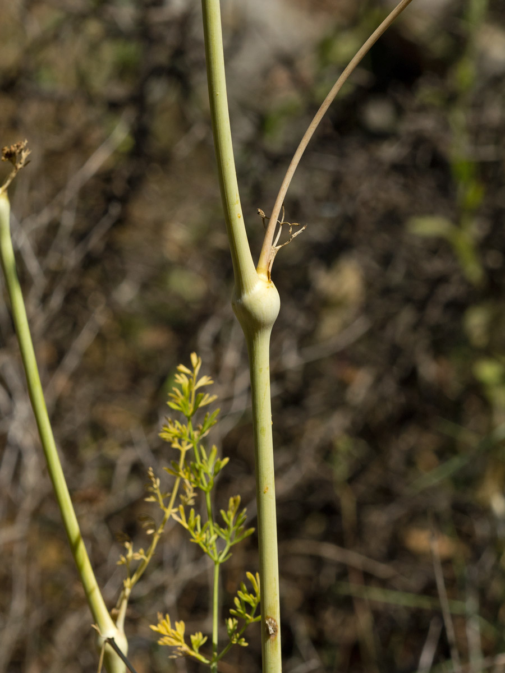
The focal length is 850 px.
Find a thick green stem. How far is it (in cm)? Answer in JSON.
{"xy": [257, 347], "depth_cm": 24.2}
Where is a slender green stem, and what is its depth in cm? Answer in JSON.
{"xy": [149, 552], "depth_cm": 27.7}
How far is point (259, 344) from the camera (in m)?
0.243
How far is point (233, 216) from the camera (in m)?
0.232
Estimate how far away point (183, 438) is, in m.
0.288
